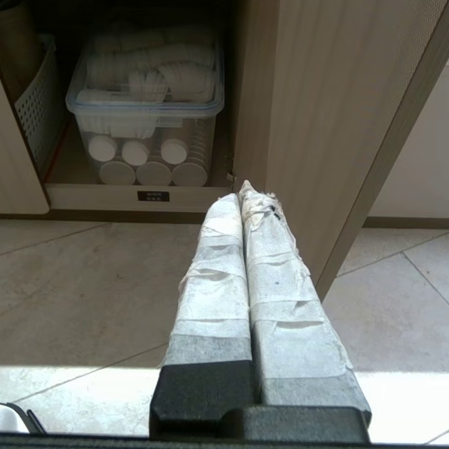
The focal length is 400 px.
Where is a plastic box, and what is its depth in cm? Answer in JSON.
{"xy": [144, 98], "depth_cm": 83.2}
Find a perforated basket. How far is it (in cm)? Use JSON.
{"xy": [41, 103], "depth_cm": 90.2}
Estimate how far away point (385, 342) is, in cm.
80.3
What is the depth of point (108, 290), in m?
0.856
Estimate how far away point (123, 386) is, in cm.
72.6
